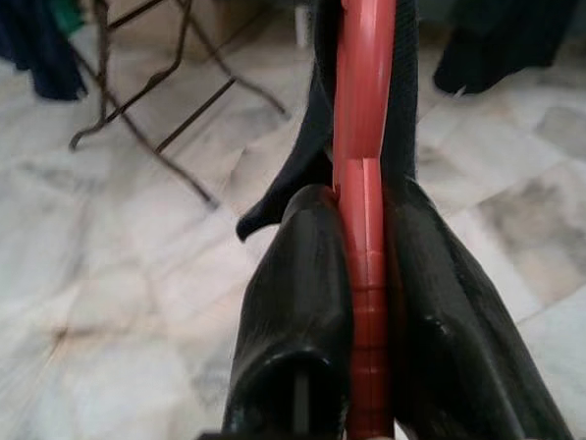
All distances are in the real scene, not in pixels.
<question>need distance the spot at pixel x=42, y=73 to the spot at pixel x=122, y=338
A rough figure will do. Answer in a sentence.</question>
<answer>The vector from the spot at pixel x=42, y=73 to the spot at pixel x=122, y=338 has a length of 560 millimetres.</answer>
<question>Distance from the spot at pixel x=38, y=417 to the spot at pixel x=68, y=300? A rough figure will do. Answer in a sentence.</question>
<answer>Measured point to point, the spot at pixel x=68, y=300 and the spot at pixel x=38, y=417 are 256 millimetres apart.</answer>
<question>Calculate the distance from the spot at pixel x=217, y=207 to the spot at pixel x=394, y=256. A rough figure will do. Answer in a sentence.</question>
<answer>The straight-line distance between the spot at pixel x=217, y=207 and the spot at pixel x=394, y=256 is 1065 millimetres.</answer>
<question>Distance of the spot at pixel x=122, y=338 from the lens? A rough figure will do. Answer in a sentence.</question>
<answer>The image puts the spot at pixel x=122, y=338 at a depth of 883 millimetres.</answer>
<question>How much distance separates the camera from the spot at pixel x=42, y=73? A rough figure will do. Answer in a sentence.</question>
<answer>In this image, the depth of the spot at pixel x=42, y=73 is roughly 672 millimetres.</answer>
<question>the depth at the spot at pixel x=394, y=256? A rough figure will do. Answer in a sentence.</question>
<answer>The estimated depth of the spot at pixel x=394, y=256 from the camera is 65 millimetres.</answer>
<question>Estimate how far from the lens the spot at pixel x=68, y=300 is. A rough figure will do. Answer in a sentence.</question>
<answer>The spot at pixel x=68, y=300 is at a depth of 951 millimetres.</answer>
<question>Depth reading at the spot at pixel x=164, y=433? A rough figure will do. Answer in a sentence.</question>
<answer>Measured from the camera, the spot at pixel x=164, y=433 is 769 millimetres away.</answer>
